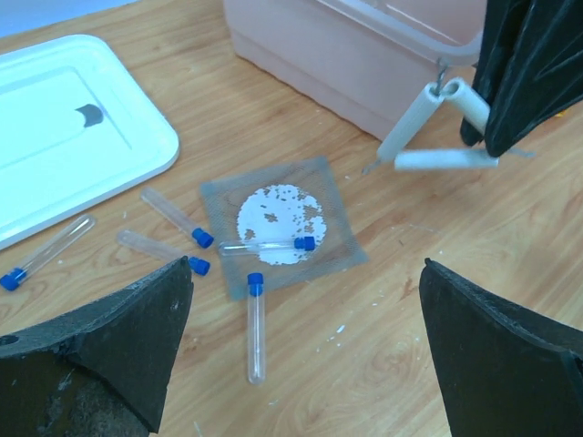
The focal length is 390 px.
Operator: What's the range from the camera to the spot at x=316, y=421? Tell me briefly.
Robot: 291mm or so.
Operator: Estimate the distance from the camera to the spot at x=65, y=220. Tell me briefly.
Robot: Looks like 356mm.
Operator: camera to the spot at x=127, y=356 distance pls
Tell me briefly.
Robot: Estimated at 96mm.
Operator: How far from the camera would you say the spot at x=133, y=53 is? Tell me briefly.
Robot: 476mm or so.
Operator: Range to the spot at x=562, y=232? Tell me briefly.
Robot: Roughly 398mm from the viewpoint.
